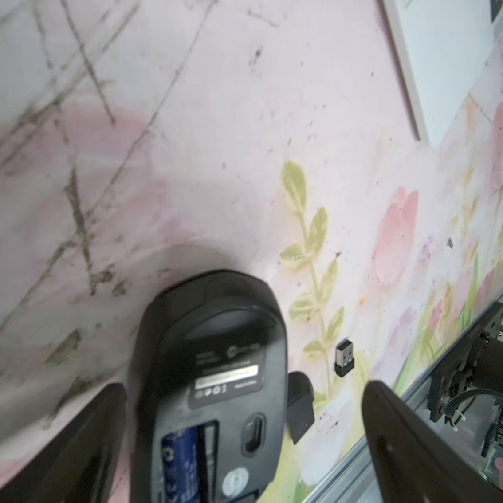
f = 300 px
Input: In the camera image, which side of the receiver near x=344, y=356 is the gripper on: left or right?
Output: left
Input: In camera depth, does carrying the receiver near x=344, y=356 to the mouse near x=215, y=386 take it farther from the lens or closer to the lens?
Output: closer
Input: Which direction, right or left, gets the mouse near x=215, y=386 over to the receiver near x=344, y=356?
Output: right
